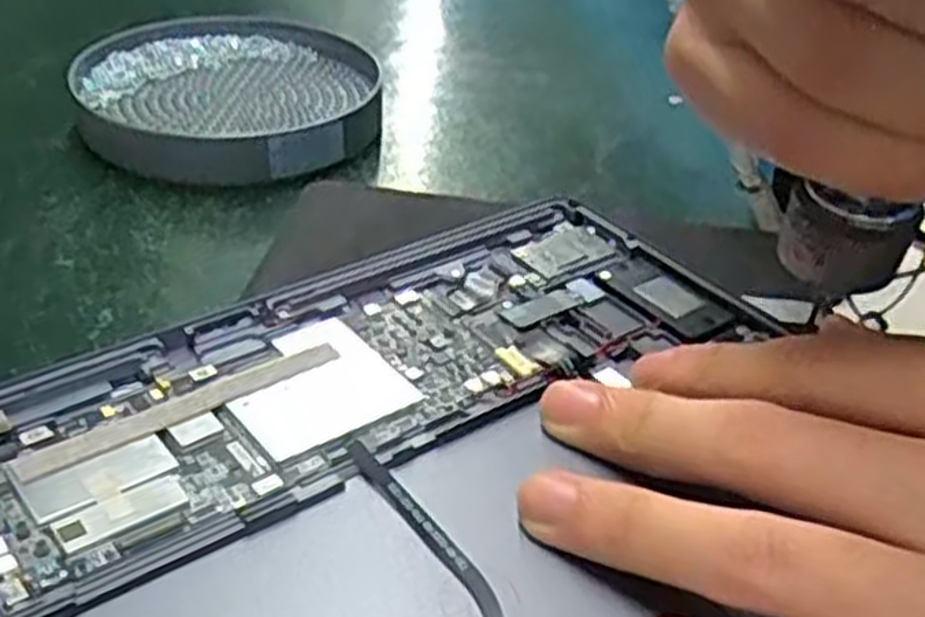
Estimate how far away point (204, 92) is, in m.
0.37
